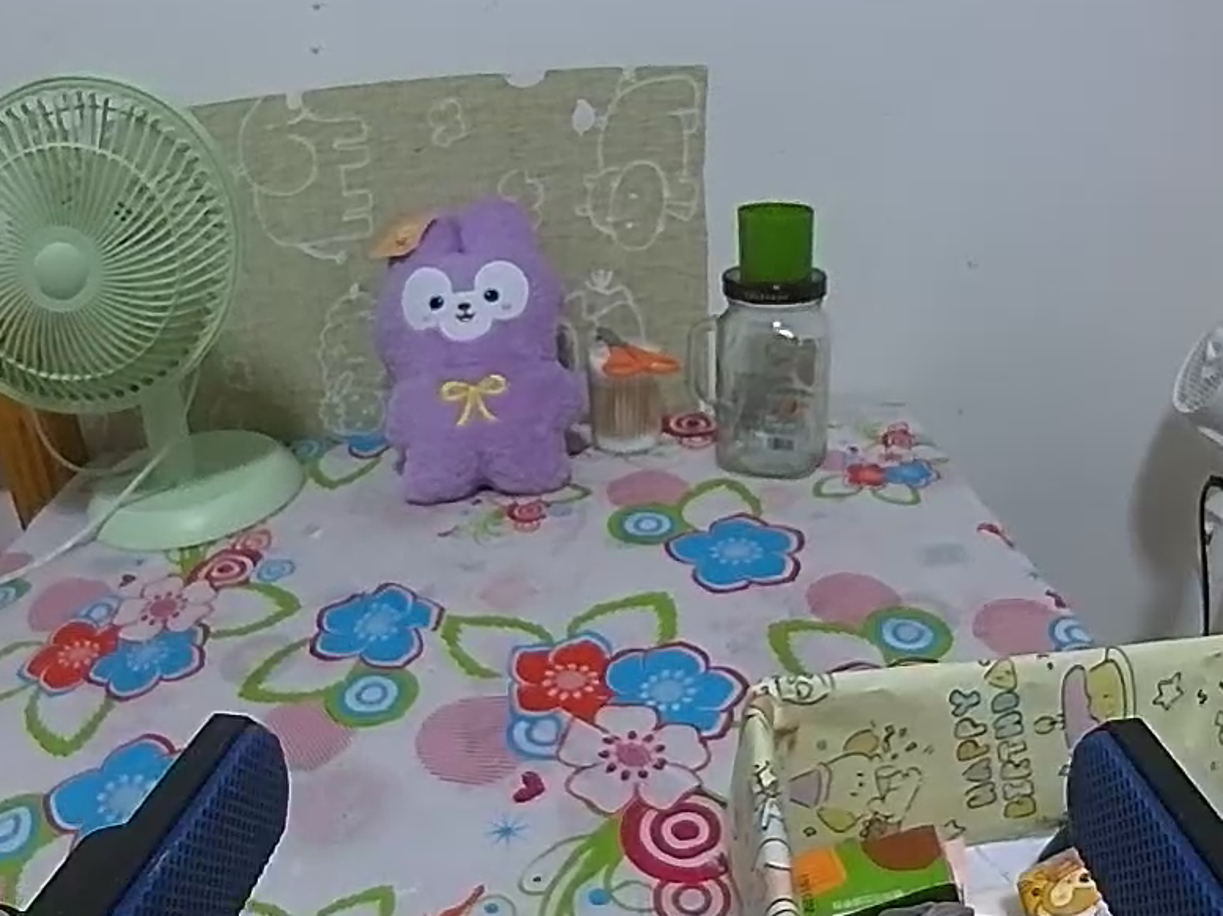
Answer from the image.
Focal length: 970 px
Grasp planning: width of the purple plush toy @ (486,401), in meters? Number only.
0.122
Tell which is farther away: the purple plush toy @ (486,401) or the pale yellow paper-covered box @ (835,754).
purple plush toy
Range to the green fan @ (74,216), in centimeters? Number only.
47.2
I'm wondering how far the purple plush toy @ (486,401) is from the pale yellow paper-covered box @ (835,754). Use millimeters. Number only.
397
